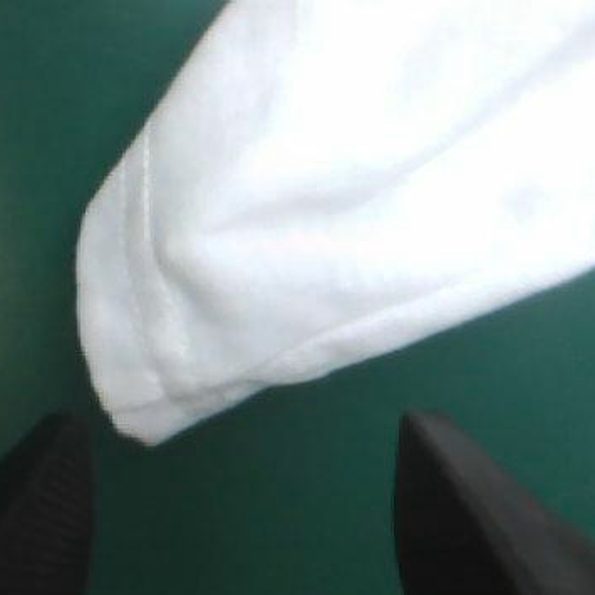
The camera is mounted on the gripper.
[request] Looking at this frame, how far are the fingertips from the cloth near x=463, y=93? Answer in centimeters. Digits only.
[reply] 7.2
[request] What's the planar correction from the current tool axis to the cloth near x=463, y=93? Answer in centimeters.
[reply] right 3.6, then up 4.8
